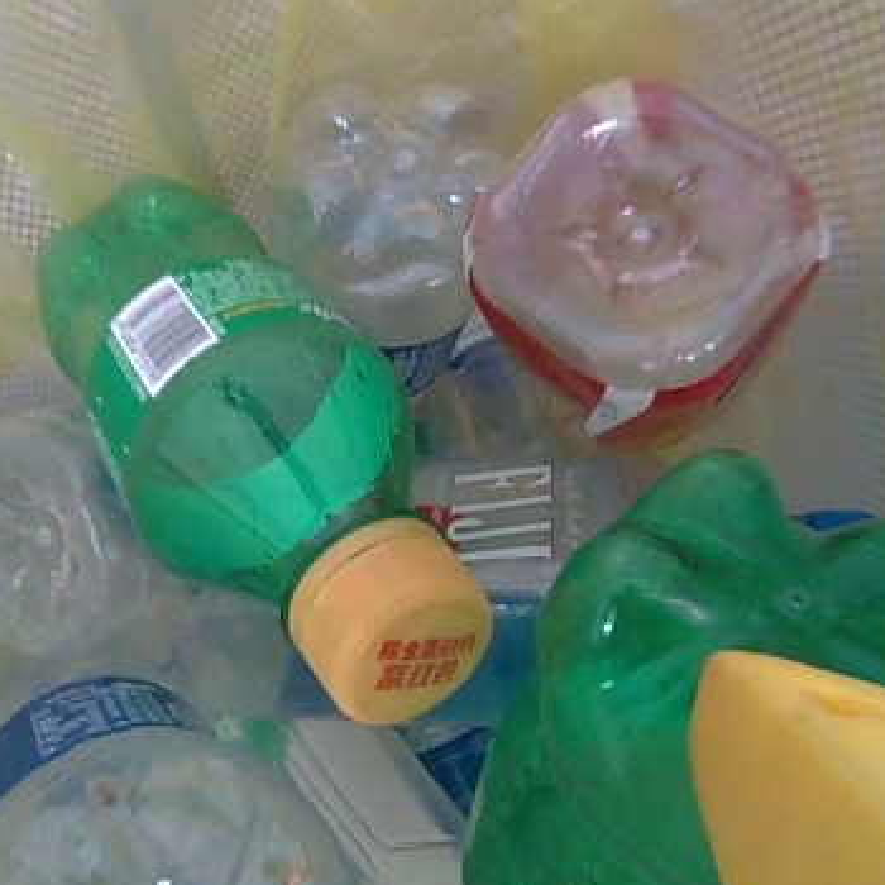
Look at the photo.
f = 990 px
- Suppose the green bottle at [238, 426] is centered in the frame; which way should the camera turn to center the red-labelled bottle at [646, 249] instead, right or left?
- Right
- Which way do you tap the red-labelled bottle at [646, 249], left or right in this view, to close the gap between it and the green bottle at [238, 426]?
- Left
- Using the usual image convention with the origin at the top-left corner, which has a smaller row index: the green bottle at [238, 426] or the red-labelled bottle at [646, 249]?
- The red-labelled bottle
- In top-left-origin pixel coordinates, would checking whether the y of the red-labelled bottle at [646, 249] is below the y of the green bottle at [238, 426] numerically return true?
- Yes
